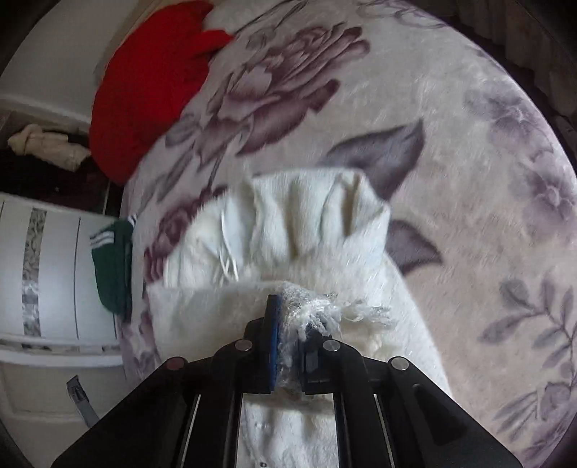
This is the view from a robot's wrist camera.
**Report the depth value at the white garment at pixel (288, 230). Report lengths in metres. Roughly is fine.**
About 0.28 m from the camera.

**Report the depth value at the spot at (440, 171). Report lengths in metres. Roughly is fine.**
About 0.21 m from the camera.

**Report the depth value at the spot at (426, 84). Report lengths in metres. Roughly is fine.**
About 0.22 m from the camera.

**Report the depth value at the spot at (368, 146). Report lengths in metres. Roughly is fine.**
About 0.27 m from the camera.

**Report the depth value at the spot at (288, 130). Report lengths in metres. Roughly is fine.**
About 0.36 m from the camera.

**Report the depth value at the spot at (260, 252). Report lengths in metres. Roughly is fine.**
About 0.29 m from the camera.

